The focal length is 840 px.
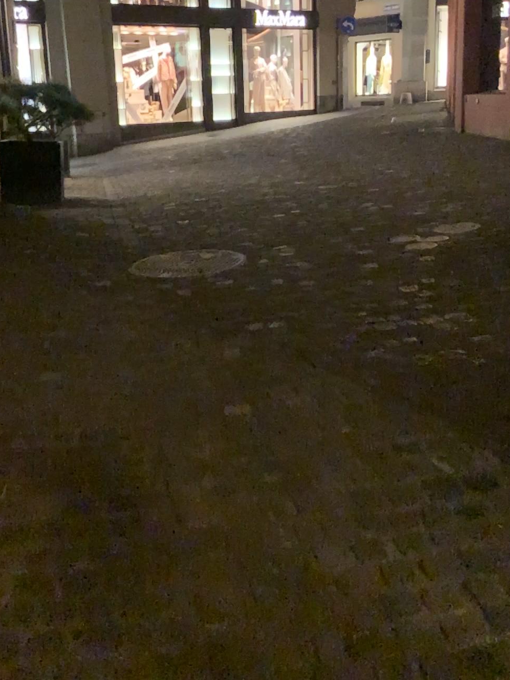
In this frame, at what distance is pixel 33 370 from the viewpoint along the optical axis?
328cm

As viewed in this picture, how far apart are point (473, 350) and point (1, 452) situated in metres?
1.77

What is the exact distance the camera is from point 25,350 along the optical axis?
3481mm

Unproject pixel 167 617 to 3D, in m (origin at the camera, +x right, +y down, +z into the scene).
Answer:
(-0.20, 0.63, 1.97)

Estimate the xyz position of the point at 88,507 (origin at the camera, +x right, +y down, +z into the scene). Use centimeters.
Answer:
(-46, 46, 237)

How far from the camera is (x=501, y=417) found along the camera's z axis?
2762 millimetres

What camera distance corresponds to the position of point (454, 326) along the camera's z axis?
350 centimetres

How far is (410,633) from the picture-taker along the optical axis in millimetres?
1908

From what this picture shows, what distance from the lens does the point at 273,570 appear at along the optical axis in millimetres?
2123

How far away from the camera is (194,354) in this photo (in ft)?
11.2

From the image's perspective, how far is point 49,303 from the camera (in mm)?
4108

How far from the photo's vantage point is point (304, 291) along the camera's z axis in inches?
163

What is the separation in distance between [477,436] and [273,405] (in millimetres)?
699

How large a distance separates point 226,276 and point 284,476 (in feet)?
7.01

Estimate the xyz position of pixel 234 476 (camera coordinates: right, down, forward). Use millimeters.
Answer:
(-62, 403, 2524)
